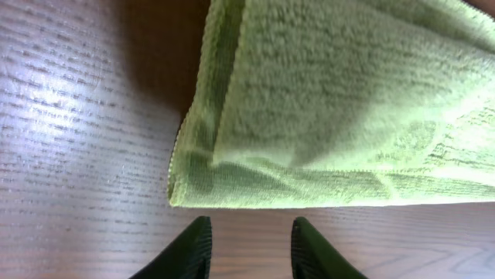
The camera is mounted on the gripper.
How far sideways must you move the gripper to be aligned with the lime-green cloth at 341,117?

Close to 4.0 cm to the right.

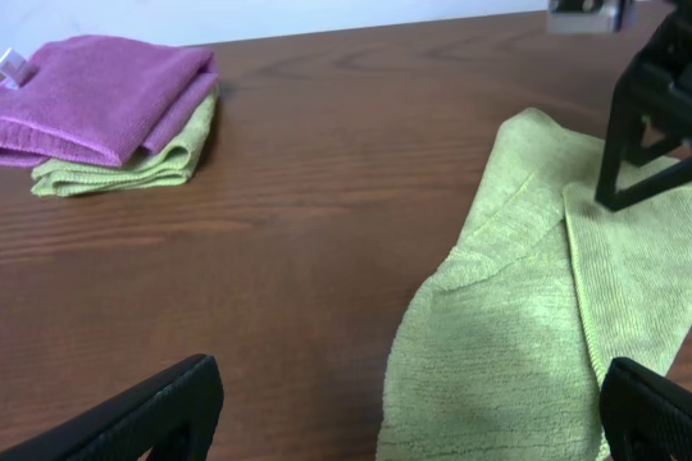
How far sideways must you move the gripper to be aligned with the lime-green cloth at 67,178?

Close to 26.1 cm to the left.

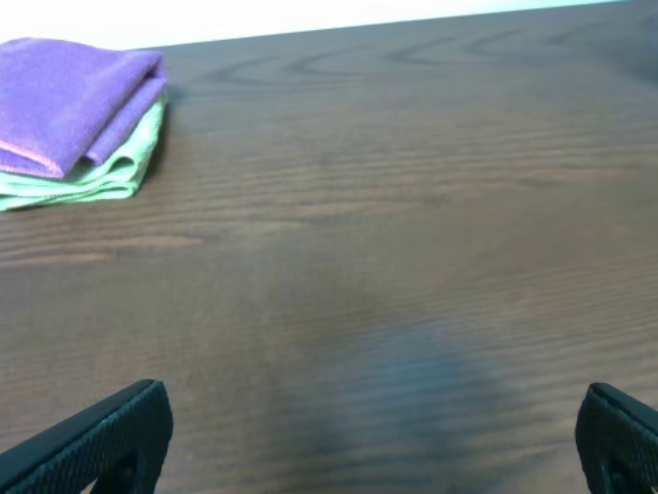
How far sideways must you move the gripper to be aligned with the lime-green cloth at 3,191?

Close to 26.2 cm to the left.

